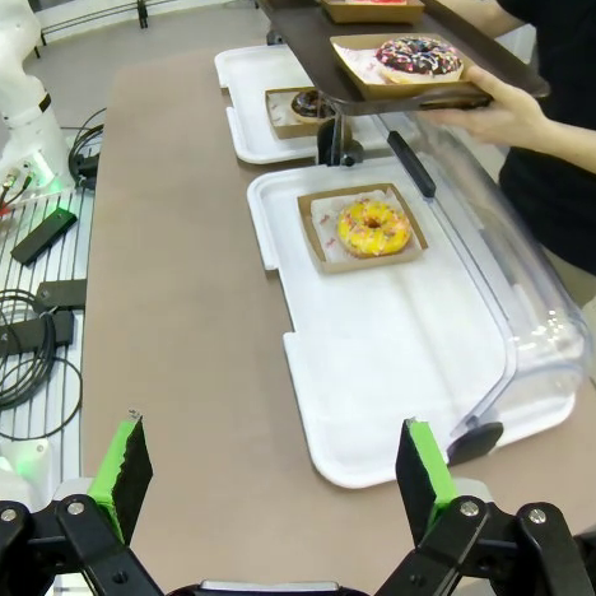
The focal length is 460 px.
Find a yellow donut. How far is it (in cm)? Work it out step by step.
Location: (372, 229)
Edges: (338, 228), (410, 228)
Size in pixels = 410 - 338 = 72 px
Actual size ≈ 9.5 cm
Depth = focal length × actual size / size in pixels = 460 × 9.5 / 72 = 60.7 cm
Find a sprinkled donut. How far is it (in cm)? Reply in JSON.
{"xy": [411, 60], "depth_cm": 43.3}
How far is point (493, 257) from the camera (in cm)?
33.8
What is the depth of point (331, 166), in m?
0.667
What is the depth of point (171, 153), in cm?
77.5
